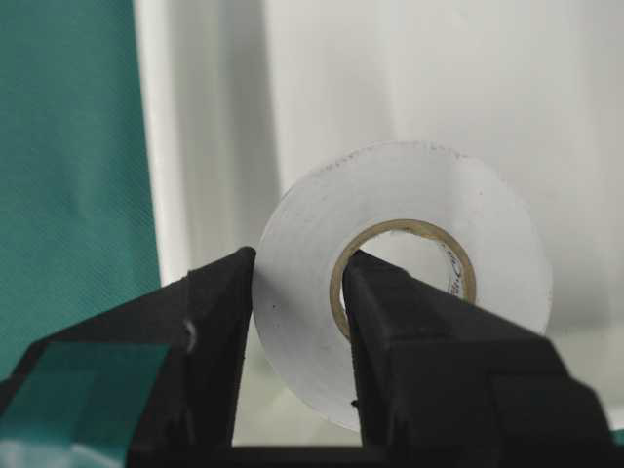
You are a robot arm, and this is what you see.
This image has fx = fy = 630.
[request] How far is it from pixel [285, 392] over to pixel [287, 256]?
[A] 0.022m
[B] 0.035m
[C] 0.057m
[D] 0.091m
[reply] D
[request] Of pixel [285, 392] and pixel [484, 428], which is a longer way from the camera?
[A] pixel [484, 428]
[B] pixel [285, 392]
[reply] B
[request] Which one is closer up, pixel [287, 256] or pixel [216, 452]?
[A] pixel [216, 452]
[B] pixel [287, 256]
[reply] A
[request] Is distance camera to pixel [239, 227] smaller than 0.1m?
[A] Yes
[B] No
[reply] B
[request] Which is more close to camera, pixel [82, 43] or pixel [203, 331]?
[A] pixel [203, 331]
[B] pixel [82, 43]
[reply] A
